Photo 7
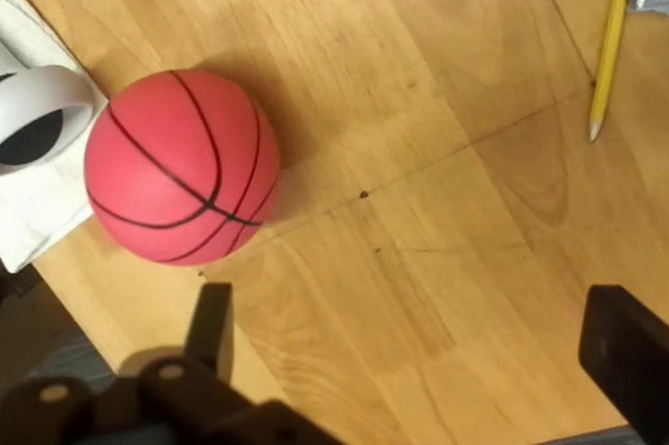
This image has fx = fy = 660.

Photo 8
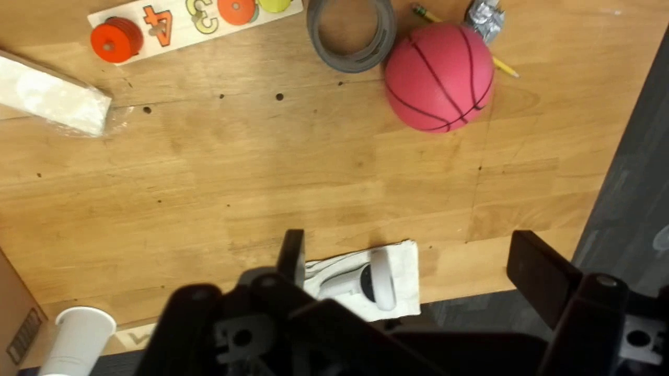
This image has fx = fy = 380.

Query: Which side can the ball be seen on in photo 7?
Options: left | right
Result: left
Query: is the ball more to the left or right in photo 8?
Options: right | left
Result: right
